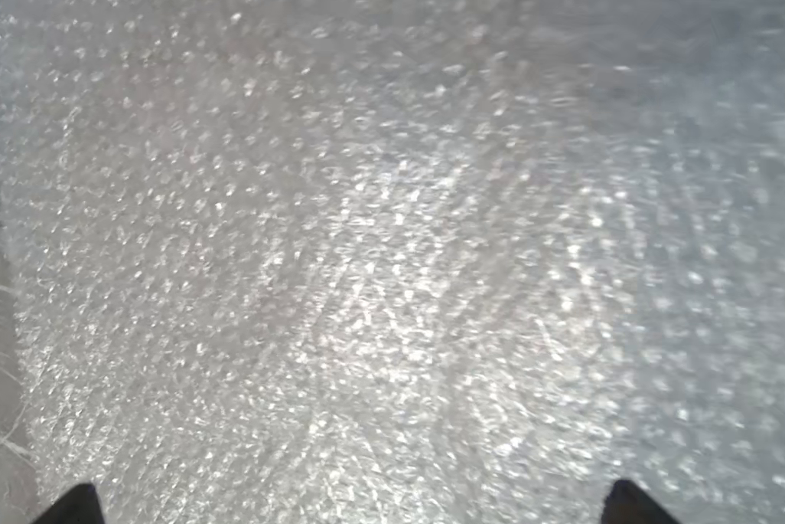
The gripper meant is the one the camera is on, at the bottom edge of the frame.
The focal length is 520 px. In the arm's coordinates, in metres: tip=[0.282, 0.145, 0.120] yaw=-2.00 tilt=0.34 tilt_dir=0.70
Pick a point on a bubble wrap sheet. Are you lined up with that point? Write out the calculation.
Bubble wrap sheet: at (529, 168)
Where the gripper would land: (447, 268)
Offset right in the picture ~ 0.025 m
Offset up in the picture ~ 0.038 m
Picture right, in the arm's axes = (cos(yaw), sin(yaw)) = (cos(-2.00), sin(-2.00)) = (-0.416, -0.909)
Picture up, in the arm's axes = (-sin(yaw), cos(yaw)) = (0.909, -0.416)
Move = offset right * picture right + offset up * picture up = 0.025 * (-0.416, -0.909) + 0.038 * (0.909, -0.416) = (0.024, -0.039) m
Target = tip + move = (0.282, 0.145) + (0.024, -0.039) = (0.306, 0.106) m
Distance to move = sqrt(0.024**2 + (-0.039)**2) = 0.046 m
Lined up (within 0.02 m)? 0.046 >= 0.02, so no
